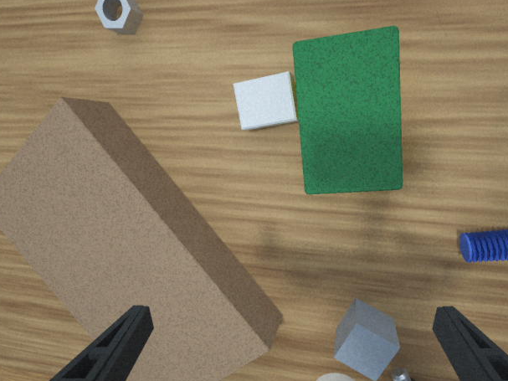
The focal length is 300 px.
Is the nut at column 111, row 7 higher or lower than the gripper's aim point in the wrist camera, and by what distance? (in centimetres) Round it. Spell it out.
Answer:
up twelve centimetres
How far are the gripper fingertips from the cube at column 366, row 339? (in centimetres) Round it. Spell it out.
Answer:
fourteen centimetres
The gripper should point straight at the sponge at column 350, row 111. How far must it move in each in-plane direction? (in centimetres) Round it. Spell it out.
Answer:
right three centimetres / up five centimetres
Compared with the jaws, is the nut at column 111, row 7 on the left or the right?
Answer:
left
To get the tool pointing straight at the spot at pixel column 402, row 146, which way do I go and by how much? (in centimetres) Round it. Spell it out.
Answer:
right eight centimetres / up two centimetres
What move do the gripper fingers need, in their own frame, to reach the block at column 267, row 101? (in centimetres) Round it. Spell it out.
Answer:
left two centimetres / up five centimetres / forward thirteen centimetres
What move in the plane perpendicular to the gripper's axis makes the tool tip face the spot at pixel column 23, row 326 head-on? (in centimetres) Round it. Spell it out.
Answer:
left twenty-eight centimetres / down eighteen centimetres
